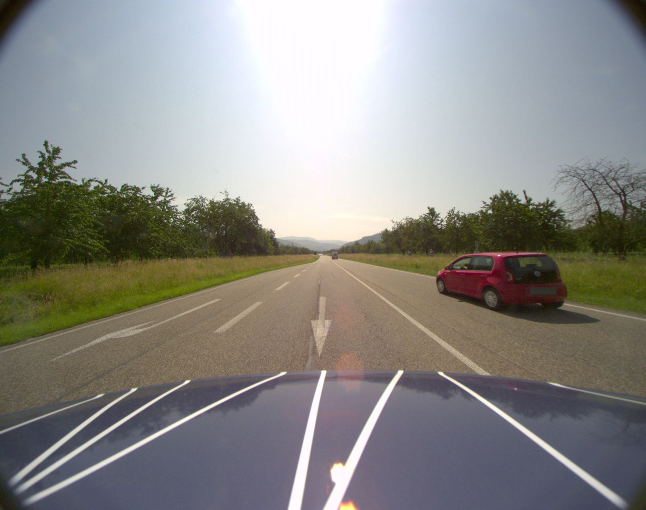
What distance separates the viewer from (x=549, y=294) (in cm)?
422

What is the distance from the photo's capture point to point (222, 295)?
10.1 meters

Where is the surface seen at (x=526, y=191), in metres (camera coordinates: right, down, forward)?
(26.07, -8.55, 29.24)

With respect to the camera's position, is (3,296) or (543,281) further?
(3,296)

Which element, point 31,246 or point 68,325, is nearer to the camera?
point 68,325

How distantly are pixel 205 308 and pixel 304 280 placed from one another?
8.23 m

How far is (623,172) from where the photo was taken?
2192 cm

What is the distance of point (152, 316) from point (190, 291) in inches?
183

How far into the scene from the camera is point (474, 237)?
33875 millimetres

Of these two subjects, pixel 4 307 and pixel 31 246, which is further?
pixel 31 246

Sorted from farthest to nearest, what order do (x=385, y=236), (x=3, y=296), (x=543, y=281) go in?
(x=385, y=236)
(x=3, y=296)
(x=543, y=281)

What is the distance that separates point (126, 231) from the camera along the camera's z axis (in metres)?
21.1

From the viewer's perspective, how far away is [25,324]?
20.7ft

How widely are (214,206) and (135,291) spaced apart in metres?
26.0

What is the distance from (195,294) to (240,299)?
128 inches

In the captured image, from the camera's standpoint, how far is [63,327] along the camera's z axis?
5.83 meters

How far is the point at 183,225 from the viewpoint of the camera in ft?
113

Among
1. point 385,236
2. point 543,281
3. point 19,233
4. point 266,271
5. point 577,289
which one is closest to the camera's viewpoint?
point 577,289

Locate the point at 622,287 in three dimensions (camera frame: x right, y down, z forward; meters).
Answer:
(4.67, 0.47, 3.55)

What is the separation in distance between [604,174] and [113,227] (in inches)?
1722

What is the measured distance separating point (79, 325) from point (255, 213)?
3402 cm

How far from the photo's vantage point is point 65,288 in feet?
27.3

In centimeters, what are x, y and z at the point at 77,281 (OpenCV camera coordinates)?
(-1016, 100, 934)
